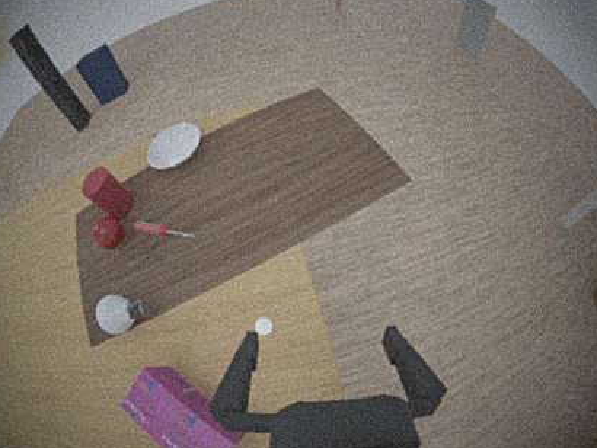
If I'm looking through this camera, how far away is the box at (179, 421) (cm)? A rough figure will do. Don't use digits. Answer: twenty-one centimetres
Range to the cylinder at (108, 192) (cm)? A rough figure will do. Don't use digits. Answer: thirty-four centimetres
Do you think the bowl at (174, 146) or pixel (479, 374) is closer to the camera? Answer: the bowl at (174, 146)
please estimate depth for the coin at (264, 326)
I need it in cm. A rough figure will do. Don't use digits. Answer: thirty-one centimetres
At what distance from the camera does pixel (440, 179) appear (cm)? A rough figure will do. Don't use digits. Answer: one hundred twenty-one centimetres
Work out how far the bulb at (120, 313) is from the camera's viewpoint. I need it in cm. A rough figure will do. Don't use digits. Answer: twenty-eight centimetres
